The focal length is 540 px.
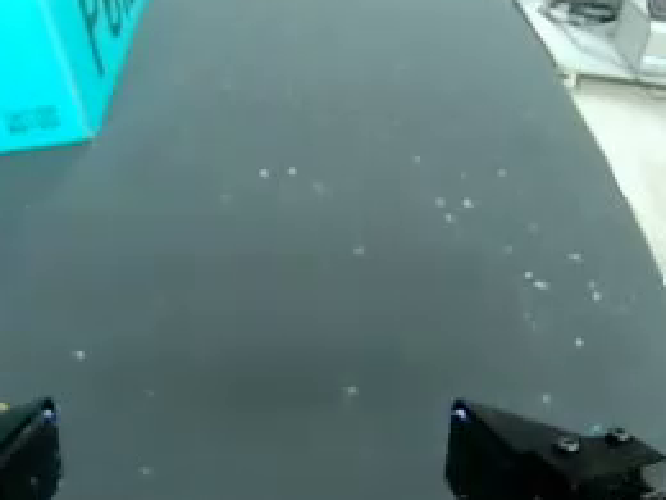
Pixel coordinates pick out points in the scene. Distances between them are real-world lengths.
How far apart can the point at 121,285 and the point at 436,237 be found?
199 mm

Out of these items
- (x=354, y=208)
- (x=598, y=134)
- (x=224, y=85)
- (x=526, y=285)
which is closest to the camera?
(x=526, y=285)

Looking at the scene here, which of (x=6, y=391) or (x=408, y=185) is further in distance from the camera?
(x=408, y=185)

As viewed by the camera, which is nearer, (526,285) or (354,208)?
(526,285)

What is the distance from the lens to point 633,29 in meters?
1.657

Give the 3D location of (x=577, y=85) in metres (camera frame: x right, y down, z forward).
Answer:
(0.896, -0.566, 1.747)

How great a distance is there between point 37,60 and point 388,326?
30.1cm

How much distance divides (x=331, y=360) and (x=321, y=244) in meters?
0.080

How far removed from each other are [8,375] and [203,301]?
12.6 centimetres

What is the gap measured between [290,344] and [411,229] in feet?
0.362

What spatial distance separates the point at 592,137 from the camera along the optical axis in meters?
0.416

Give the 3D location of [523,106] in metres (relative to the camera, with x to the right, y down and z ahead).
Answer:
(0.168, -0.120, 0.438)

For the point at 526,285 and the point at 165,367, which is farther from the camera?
the point at 526,285

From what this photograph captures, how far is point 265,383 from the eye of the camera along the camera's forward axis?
277mm

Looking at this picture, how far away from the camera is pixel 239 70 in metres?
0.460

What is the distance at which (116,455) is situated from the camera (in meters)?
0.246

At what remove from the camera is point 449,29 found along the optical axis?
0.518 m

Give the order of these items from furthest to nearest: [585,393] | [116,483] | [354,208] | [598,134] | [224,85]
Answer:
[598,134] > [224,85] > [354,208] > [585,393] > [116,483]

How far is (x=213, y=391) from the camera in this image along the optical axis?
10.74 inches

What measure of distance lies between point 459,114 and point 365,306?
203 millimetres

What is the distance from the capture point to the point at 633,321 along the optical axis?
0.303 metres

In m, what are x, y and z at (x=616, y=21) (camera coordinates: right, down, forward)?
(1.239, -0.928, 1.934)

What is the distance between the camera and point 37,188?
1.194ft
